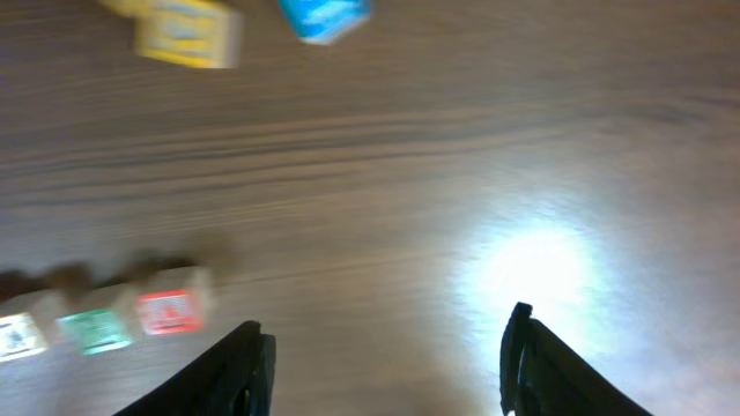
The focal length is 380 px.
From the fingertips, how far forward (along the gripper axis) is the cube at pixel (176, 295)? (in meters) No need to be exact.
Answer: 0.12
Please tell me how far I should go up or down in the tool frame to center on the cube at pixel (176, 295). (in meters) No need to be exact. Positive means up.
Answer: -0.08
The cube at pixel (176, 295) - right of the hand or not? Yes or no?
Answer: No
